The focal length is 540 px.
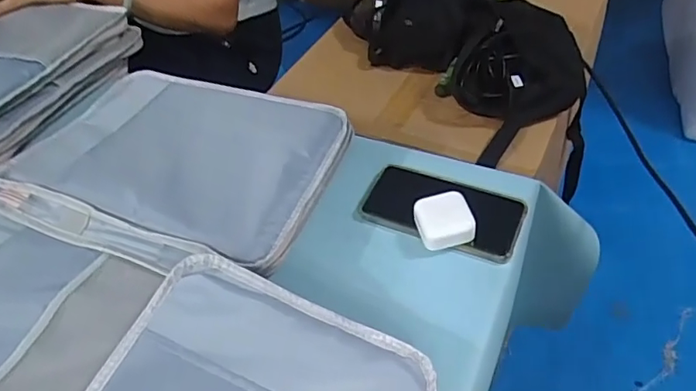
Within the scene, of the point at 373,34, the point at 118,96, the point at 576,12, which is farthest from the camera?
the point at 576,12

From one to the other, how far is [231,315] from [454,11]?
0.60 meters

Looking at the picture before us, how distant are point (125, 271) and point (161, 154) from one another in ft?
0.45

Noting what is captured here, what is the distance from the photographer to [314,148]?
1.873ft

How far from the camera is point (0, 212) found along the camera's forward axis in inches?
21.20

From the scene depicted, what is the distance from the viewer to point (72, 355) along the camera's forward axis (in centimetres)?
46.0

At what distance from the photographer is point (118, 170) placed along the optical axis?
1.848ft

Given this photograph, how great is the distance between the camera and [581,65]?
67.7 centimetres

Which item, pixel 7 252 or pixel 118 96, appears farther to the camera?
pixel 118 96

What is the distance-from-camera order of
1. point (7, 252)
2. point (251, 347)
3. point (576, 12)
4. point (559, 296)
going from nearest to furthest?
point (251, 347) < point (7, 252) < point (559, 296) < point (576, 12)

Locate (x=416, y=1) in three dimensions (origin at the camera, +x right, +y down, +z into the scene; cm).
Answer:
(10.5, -29.8, 81.5)

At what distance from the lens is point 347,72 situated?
84.3 centimetres

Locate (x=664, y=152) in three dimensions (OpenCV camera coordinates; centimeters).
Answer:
(101.0, -13.5, 165.7)

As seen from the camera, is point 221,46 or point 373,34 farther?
point 221,46

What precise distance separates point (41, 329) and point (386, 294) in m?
0.30

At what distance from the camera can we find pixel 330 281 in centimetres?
52.5

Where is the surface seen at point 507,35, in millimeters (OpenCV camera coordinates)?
(214, -215, 703)

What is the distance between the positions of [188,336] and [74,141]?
0.32 m

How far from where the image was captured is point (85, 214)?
530mm

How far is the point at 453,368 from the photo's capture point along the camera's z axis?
1.515 ft

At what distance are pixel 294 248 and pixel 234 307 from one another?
11.5 centimetres

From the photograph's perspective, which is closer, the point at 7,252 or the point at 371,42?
the point at 7,252

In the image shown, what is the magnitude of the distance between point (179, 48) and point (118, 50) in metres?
0.32
